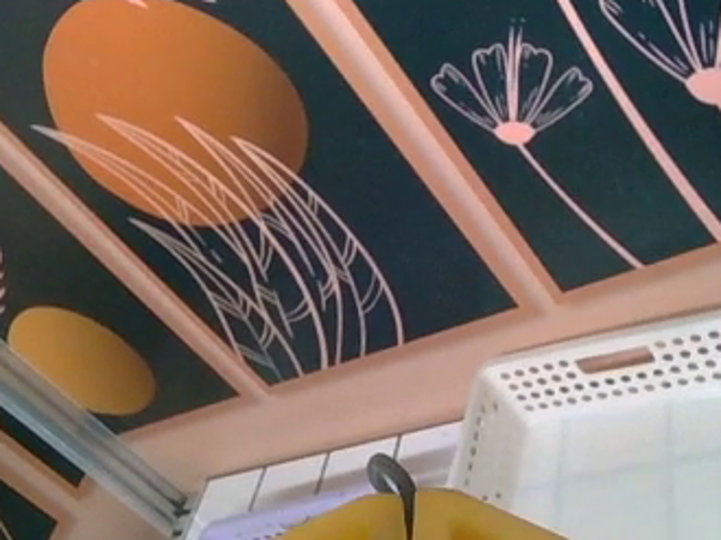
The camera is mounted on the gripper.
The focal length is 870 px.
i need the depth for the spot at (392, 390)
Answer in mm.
895 mm.

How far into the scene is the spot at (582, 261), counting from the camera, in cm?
72.0 cm.

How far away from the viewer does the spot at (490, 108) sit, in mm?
639 mm or so.

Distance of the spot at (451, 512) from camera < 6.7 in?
yes

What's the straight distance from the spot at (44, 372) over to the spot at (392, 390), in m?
My estimate is 0.419 m.

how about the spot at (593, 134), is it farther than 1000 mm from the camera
no

